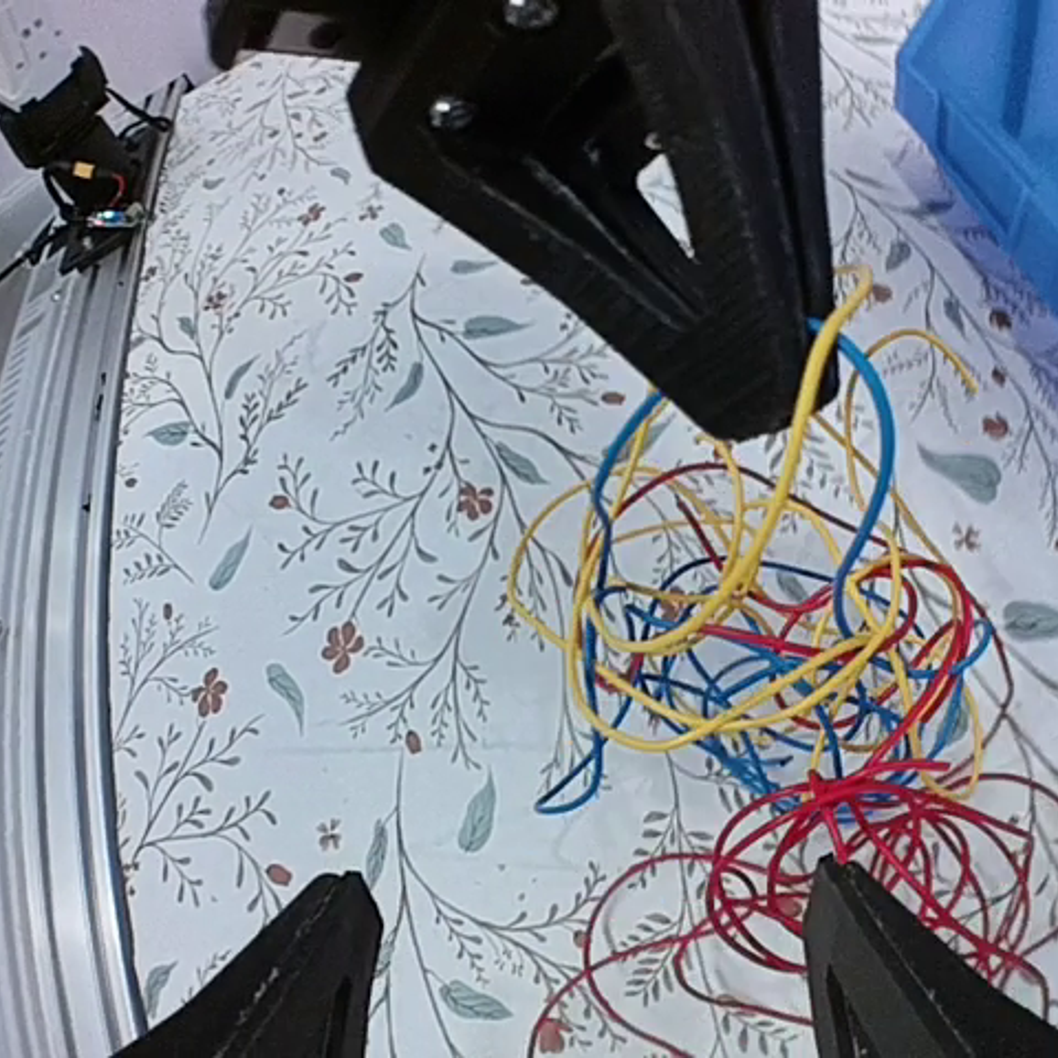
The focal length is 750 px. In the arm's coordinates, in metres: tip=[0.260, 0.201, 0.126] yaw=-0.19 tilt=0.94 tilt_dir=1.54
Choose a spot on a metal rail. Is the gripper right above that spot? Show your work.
Metal rail: pixel (25, 662)
Spot straight below the gripper: (677, 893)
Offset right in the picture ~ -0.308 m
Offset up in the picture ~ 0.085 m
Picture right, in the arm's axes = (cos(yaw), sin(yaw)) = (cos(-0.19), sin(-0.19)) = (0.982, -0.189)
Picture up, in the arm's axes = (-sin(yaw), cos(yaw)) = (0.189, 0.982)
Move = offset right * picture right + offset up * picture up = -0.308 * (0.982, -0.189) + 0.085 * (0.189, 0.982) = (-0.286, 0.142) m
Goal = tip + move = (0.260, 0.201) + (-0.286, 0.142) = (-0.026, 0.343) m
Distance to move = sqrt((-0.286)**2 + 0.142**2) = 0.319 m
Lined up (within 0.02 m)? 0.319 >= 0.02, so no
